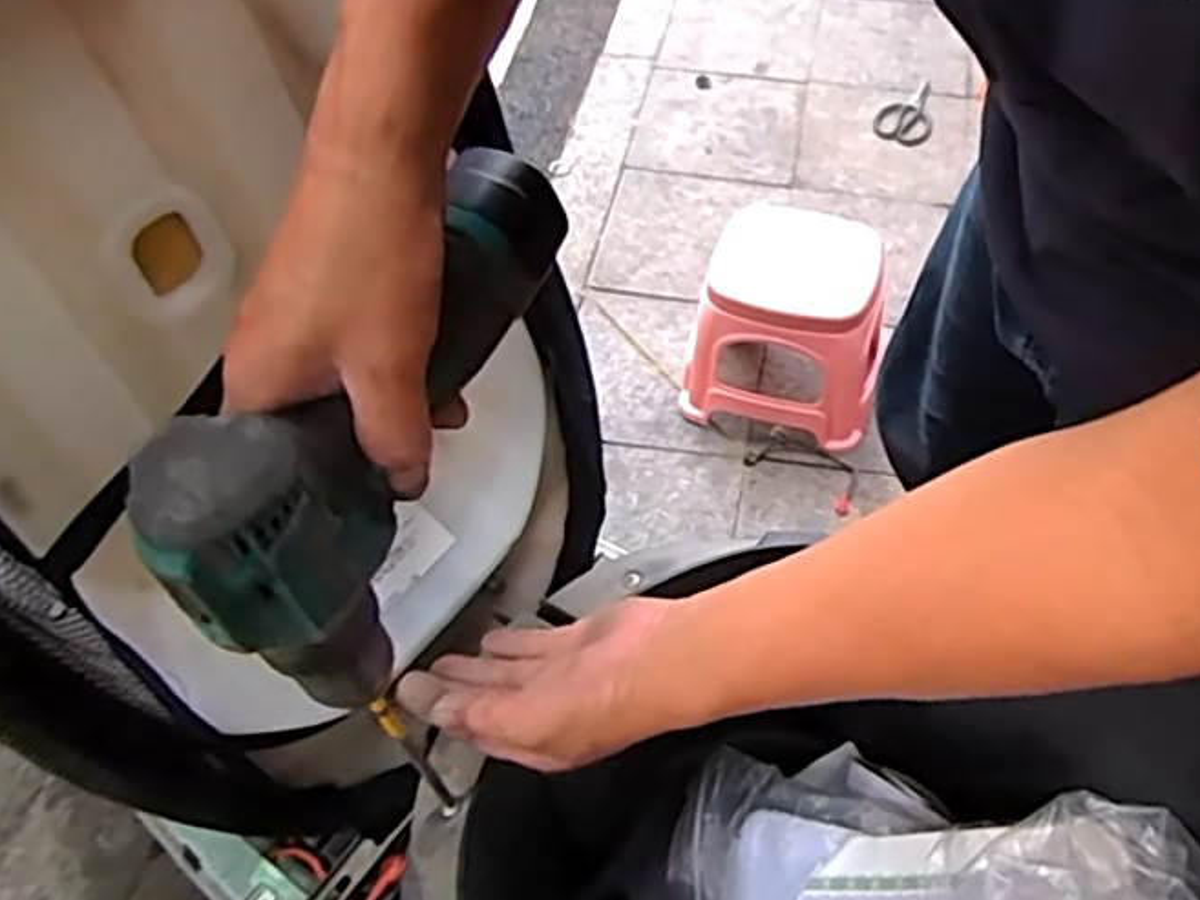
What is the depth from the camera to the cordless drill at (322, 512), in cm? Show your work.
Opposite edges: (534, 166), (418, 765)
Physical size across the view ~ 24.7 cm
Size in pixels = sqrt((534 - 418)**2 + (765 - 166)**2) = 610 px
Focal length ~ 1030 px
Depth = focal length * physical size / size in pixels = 1030 * 24.7 / 610 = 41.7 cm
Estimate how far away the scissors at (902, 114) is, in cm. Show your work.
Opposite edges: (922, 83), (922, 144)
Physical size across the view ~ 11.0 cm
Size in pixels = 144 - 83 = 61 px
Depth = focal length * physical size / size in pixels = 1030 * 11.0 / 61 = 185.7 cm
